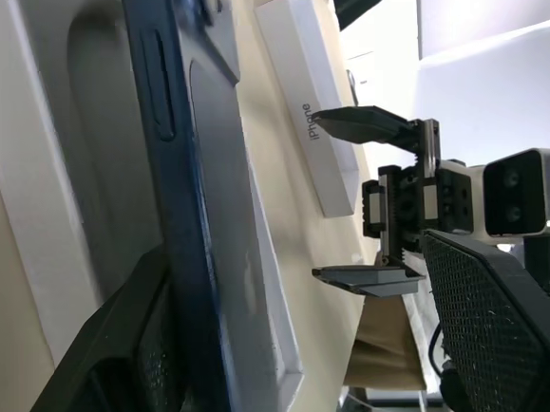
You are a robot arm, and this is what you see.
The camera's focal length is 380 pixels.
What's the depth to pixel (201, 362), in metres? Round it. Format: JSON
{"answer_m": 0.07}
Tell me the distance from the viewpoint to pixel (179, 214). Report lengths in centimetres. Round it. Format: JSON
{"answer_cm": 7}
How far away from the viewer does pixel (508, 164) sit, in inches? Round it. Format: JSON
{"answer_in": 7}
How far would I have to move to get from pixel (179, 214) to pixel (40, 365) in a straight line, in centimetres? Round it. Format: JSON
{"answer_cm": 6}
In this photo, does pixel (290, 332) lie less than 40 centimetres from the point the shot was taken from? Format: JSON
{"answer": true}
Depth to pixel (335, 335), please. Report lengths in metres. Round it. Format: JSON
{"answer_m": 0.31}
